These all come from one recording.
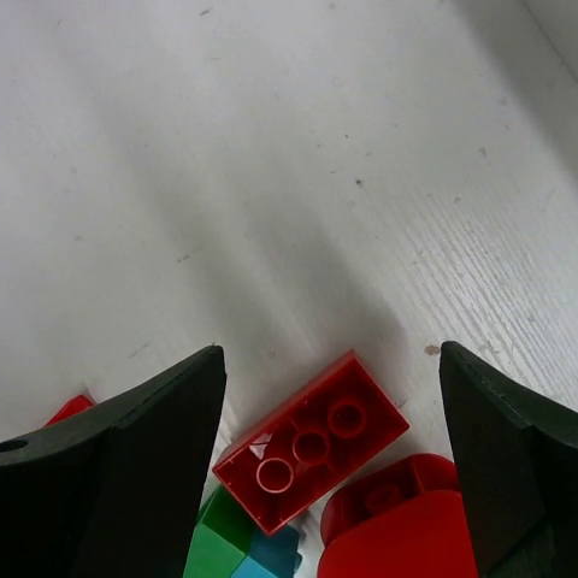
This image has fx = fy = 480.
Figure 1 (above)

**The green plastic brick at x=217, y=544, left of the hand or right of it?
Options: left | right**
left

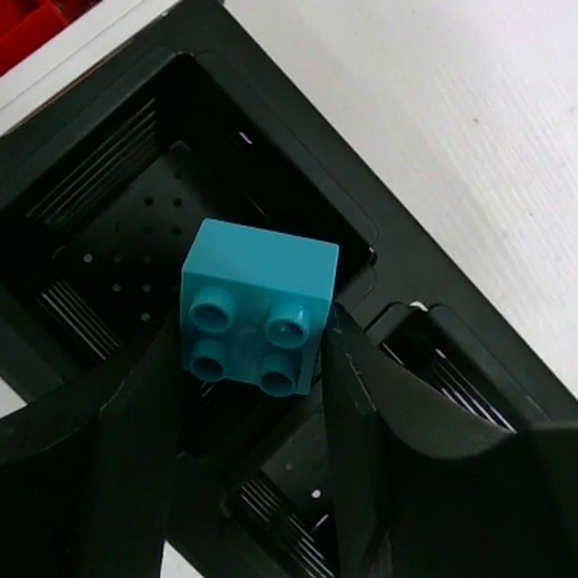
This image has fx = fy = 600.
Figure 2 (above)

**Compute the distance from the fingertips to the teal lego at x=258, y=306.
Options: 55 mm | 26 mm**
26 mm

